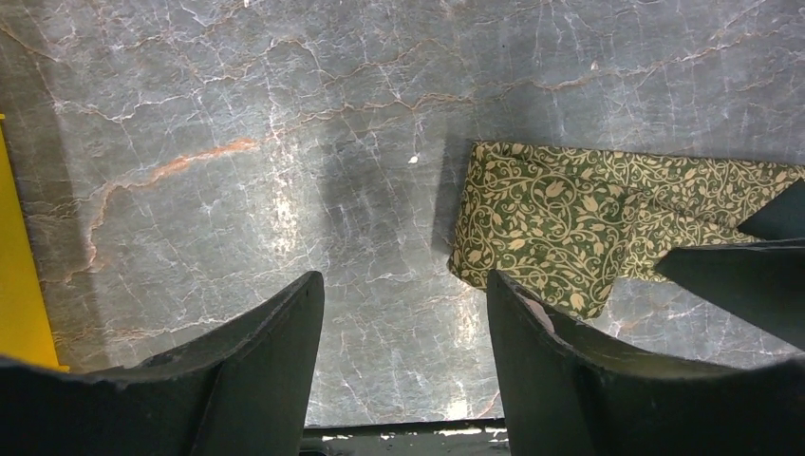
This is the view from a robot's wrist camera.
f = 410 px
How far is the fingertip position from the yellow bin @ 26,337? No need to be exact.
~19 centimeters

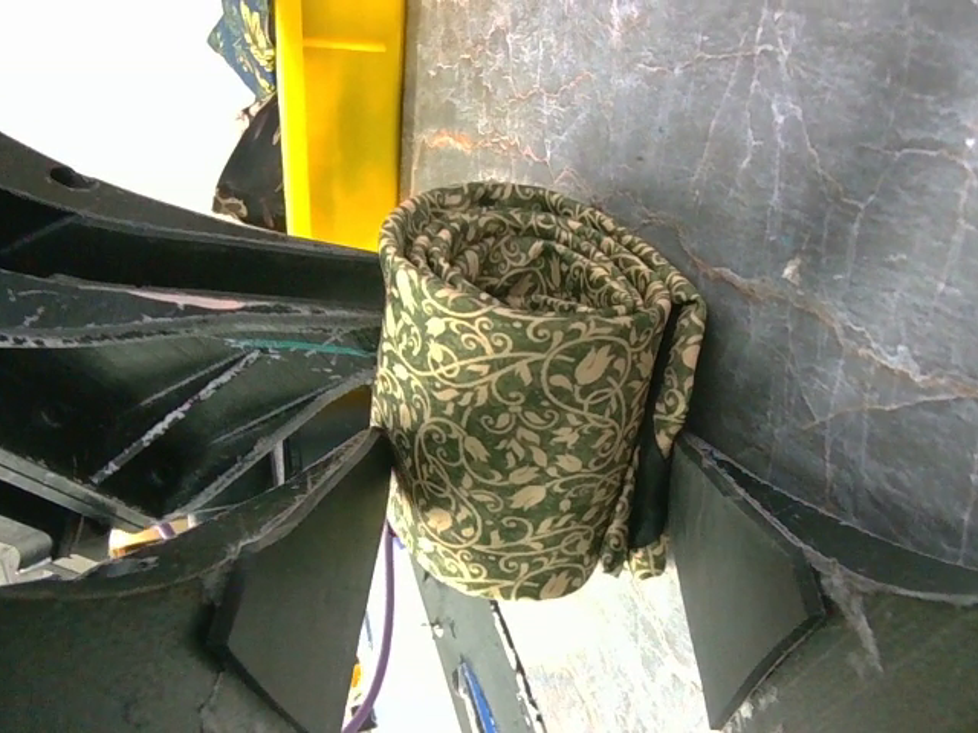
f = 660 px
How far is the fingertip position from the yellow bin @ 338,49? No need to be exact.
~26 centimeters

